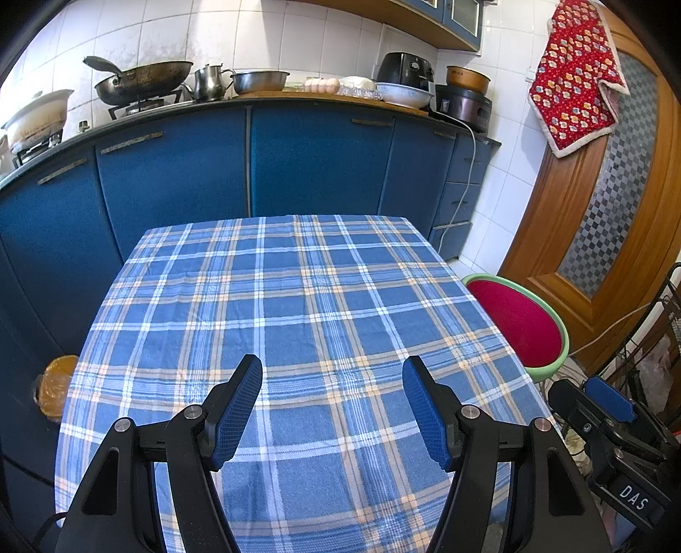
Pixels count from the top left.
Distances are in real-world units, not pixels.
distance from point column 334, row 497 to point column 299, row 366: 13 centimetres
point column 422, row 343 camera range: 29 centimetres
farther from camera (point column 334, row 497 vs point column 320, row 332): Point column 320, row 332
